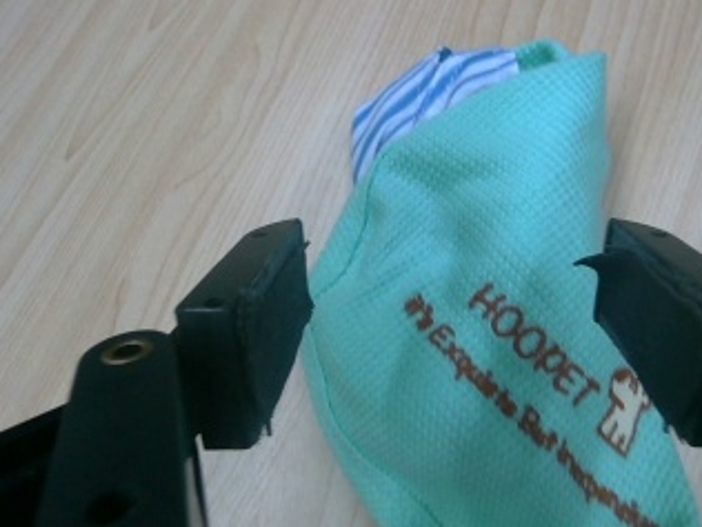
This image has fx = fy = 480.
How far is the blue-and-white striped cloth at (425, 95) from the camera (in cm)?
17.3
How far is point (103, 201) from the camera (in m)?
0.21
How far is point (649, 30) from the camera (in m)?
0.20
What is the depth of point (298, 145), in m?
0.21
